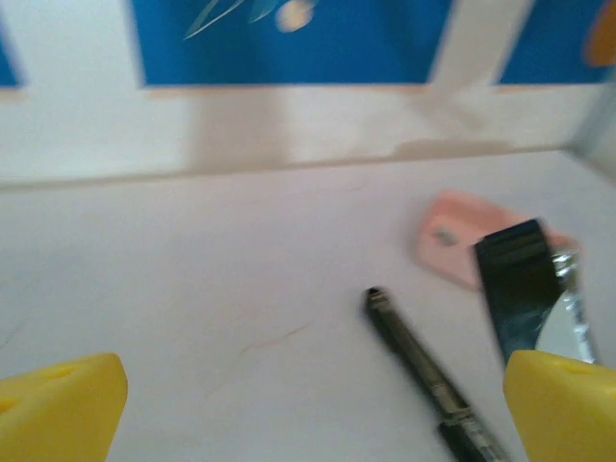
Distance of point column 509, row 306 relative to point column 65, row 301 in cm? Digits only. Answer: 40.2
Depth check: is point column 49, row 362 in front of point column 192, row 171 from the camera's point of view? Answer: Yes
Between point column 46, row 257 and point column 192, row 171, what's the distance in cm? Digits only. Answer: 22.4
Tell me how far into the scene point column 509, row 306 sits, measured from the camera. [cm] Digits only. Answer: 13.1
Tell me the distance between the camera and point column 555, row 309. [cm] Digits only. Answer: 12.5
Point column 532, row 400 vs point column 46, row 257: is the first one nearer the camera? Answer: Yes
Depth reading at point column 65, row 301 in cm? Digits only. Answer: 37.7
